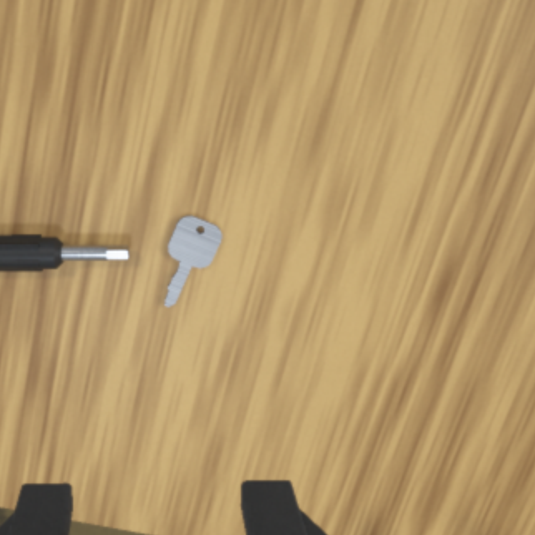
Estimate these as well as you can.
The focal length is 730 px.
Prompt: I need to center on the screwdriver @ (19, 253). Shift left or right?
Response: left

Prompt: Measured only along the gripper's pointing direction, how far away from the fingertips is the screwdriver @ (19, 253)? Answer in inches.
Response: 7.7

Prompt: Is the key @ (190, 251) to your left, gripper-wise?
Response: No.

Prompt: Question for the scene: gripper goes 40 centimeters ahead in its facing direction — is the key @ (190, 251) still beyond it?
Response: No.

